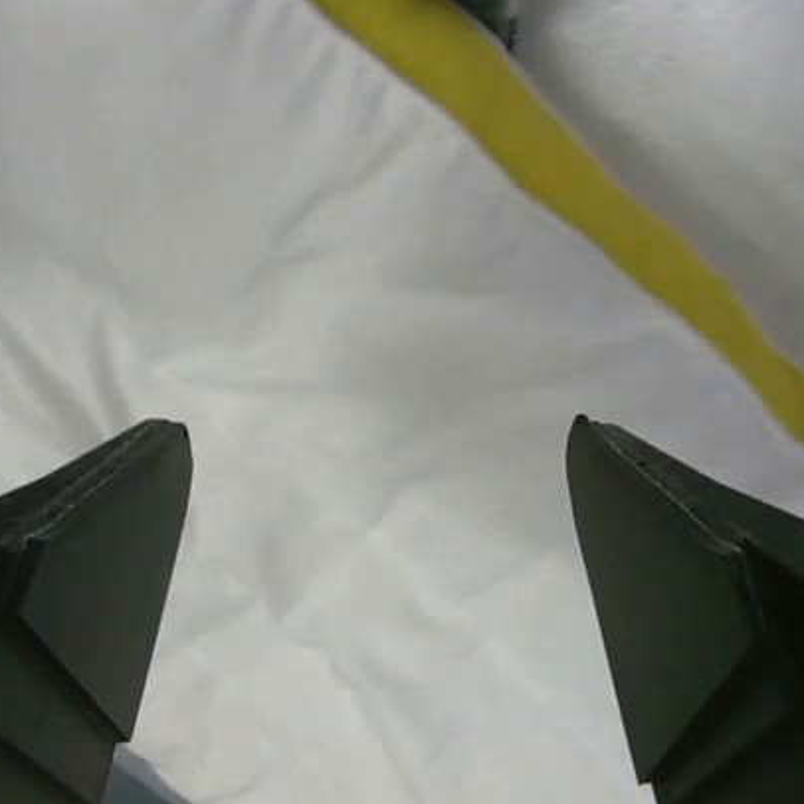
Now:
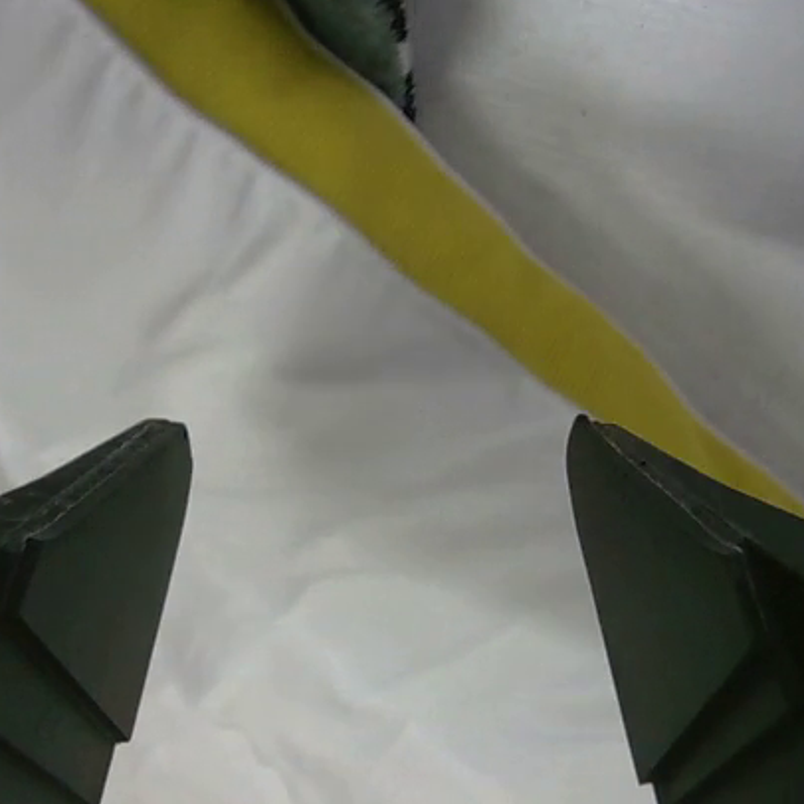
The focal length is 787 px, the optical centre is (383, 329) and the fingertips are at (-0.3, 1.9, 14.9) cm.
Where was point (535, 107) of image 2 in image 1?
[624, 58]
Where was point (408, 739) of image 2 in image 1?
[486, 653]
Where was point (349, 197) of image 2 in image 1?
[466, 111]
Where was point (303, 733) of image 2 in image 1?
[384, 647]
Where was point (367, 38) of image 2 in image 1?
out of view
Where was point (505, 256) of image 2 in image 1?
[597, 182]
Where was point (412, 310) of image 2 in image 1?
[519, 216]
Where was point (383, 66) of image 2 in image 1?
[495, 2]
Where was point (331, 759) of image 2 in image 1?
[410, 674]
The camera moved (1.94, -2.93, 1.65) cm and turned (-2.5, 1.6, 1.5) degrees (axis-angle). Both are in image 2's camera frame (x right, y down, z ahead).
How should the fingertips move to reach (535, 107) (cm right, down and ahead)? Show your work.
Same point in image 1: (624, 58)
Lens distortion: small
With the camera's turn undone = (624, 58) rotated by (2.5, -1.6, -1.5) degrees = (596, 15)
Parallax in y = 15 − 107 = -92 px
Pixels from centre = 15 − 329 = -314 px
Depth = (focal length × move down − pixels from centre × move ahead) ÷ parallax = (787 × (-2.93) − (-314) × 1.65) ÷ (-92) = (-2305.91 − (-518.1)) ÷ (-92) = -1787.81 ÷ (-92) = 19.4 cm
Right of the camera = (x − centre x) × depth ÷ focal length = (535 − 383) × 19.4 ÷ 787 = 3.7 cm
Down from the camera = (y − centre y) × depth ÷ focal length = (107 − 329) × 19.4 ÷ 787 = -5.5 cm
From the fingertips = (right, down, depth) − fingertips = (3.7, -5.5, 19.4) − (-0.3, 1.9, 14.9) = (4.0, -7.4, 4.5) cm
Would the fingertips close on that exact spot? no
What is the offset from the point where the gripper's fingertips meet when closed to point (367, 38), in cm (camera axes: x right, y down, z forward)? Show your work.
Same point in image 1: out of view, so can't triangulate
Depth ≈ 17.5 cm
Right of the camera = (x − centre x) × depth ÷ focal length = (367 − 383) × 17.5 ÷ 787 = -0.4 cm
Down from the camera = (y − centre y) × depth ÷ focal length = (38 − 329) × 17.5 ÷ 787 = -6.5 cm
From the fingertips = (right, down, depth) − fingertips = (-0.4, -6.5, 17.5) − (-0.3, 1.9, 14.9) = (-0.1, -8.4, 2.6) cm
Would the fingertips close on that exact spot? no
